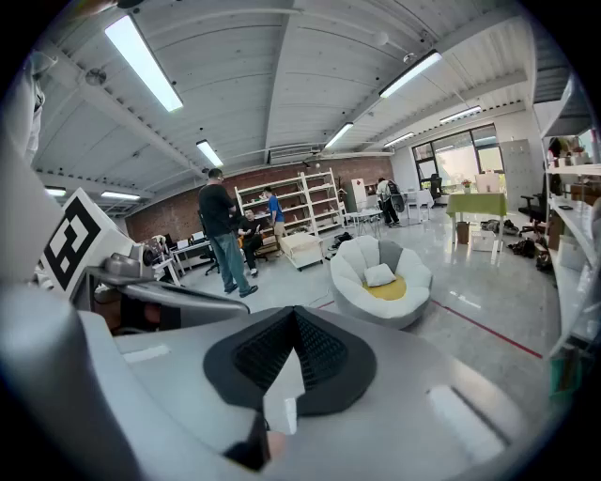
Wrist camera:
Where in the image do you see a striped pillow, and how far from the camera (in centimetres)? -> Not in view.
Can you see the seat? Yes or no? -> Yes.
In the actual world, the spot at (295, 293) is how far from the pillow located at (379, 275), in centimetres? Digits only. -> 100
